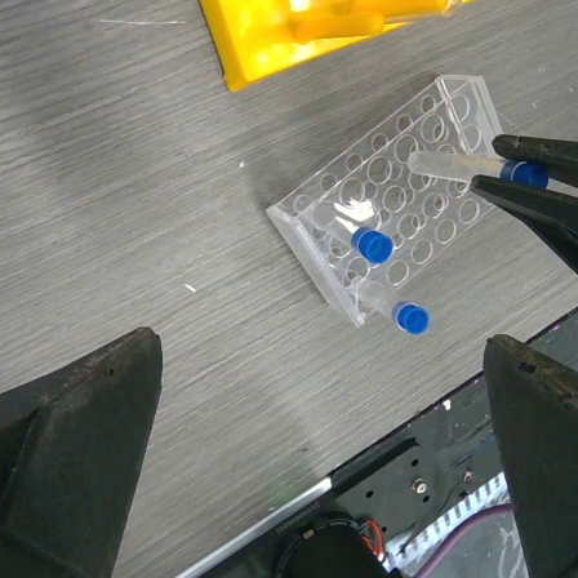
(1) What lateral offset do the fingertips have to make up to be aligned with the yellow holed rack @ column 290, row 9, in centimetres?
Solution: Around 1.6 cm left.
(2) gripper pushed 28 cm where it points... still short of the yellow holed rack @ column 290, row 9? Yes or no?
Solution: no
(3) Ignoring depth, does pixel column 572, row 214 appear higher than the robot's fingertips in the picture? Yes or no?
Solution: Yes.
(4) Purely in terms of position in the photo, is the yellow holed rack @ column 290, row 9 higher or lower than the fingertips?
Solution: In the photo, the yellow holed rack @ column 290, row 9 appears higher than the fingertips.
